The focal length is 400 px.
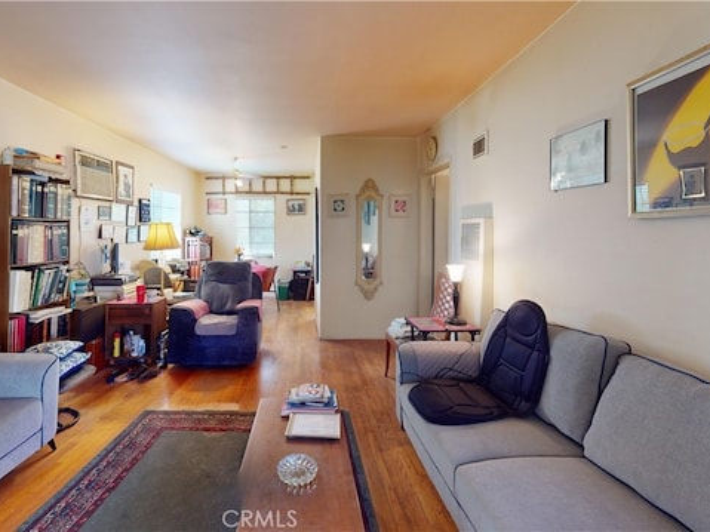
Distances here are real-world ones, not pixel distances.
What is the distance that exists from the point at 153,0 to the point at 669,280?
108 inches

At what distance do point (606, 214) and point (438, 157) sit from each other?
2.65 metres

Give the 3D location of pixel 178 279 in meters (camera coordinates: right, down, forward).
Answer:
(-2.65, 0.20, 5.71)

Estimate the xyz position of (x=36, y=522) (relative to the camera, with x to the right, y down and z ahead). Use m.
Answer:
(-1.44, 1.16, 1.66)

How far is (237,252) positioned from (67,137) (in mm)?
4248

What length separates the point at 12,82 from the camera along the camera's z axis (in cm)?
289

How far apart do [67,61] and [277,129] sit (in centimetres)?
229

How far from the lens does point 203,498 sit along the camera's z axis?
1.90 metres

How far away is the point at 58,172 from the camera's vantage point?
3.03 m

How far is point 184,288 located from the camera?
5982 mm

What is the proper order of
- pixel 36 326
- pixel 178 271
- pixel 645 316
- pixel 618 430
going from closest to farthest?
pixel 618 430 → pixel 645 316 → pixel 36 326 → pixel 178 271

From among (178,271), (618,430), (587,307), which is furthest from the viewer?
(178,271)

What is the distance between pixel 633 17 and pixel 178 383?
388cm

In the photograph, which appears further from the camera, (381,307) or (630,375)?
(381,307)

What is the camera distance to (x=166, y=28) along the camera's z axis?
7.30 ft

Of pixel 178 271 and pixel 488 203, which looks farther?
pixel 178 271

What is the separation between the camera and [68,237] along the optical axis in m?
3.28

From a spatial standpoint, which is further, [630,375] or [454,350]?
[454,350]

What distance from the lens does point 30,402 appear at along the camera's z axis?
1.98 metres

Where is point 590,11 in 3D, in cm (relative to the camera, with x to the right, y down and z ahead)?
(120, -132, 218)

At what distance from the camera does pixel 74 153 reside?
3731 millimetres

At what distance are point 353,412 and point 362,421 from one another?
0.15 metres

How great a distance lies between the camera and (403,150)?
5.06 metres
